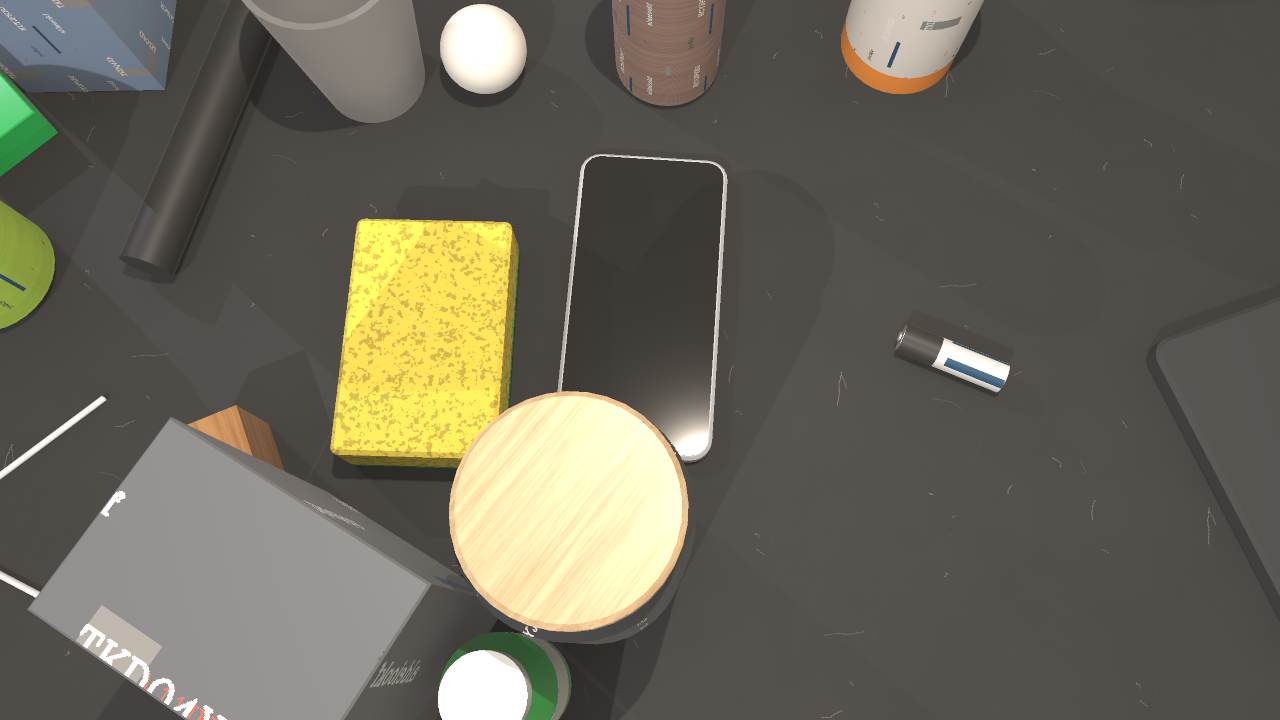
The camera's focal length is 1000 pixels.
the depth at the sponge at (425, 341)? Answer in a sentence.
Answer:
The sponge at (425, 341) has a depth from the camera of 44.2cm.
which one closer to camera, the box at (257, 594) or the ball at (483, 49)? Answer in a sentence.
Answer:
Comparing the box at (257, 594) and the ball at (483, 49), the smaller distance from the camera belongs to the box.
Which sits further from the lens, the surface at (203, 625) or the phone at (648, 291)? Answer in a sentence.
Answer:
For the phone at (648, 291) versus the surface at (203, 625), the deeper object is the phone at (648, 291).
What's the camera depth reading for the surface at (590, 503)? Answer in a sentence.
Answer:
The surface at (590, 503) lies at roughly 30.4cm from the camera.
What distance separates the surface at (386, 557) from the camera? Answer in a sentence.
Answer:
The distance between the lens and the surface at (386, 557) is 29.5cm.
